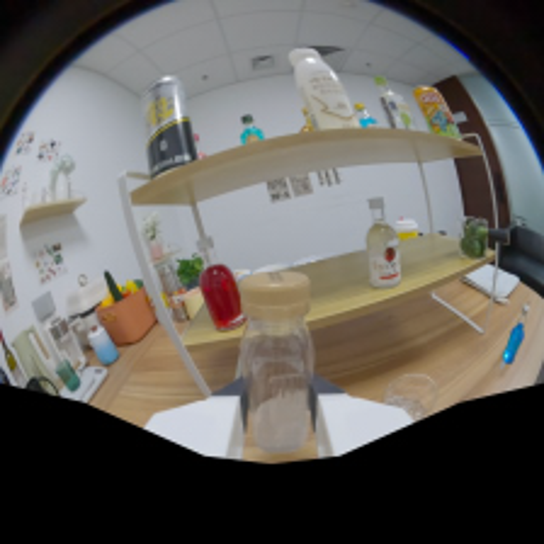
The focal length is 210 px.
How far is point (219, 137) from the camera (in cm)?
172.4
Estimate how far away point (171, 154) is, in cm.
16.3
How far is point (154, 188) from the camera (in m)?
0.164
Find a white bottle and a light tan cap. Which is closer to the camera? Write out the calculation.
White bottle: pixel (326, 98), depth: about 15.4 cm
Light tan cap: pixel (265, 295), depth: about 8.8 cm
Comparison: 8.8 < 15.4
Answer: light tan cap
